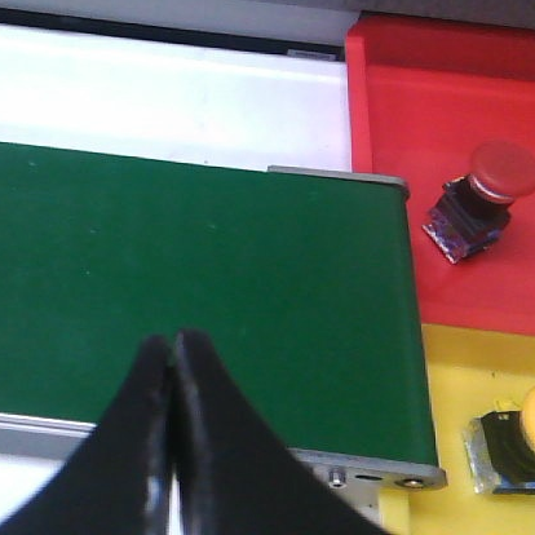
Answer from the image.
Is the red tray at (436, 88) positioned less than 980 mm from the arm's fingertips? yep
Which way, and how far, should the hand shift sideways to be centered on the yellow tray at (478, 367)? right: 169 mm
How far does the arm still need to advance before the fingertips are even with the red button? 224 mm
teleop check: sideways distance from claw to the red button? right: 178 mm
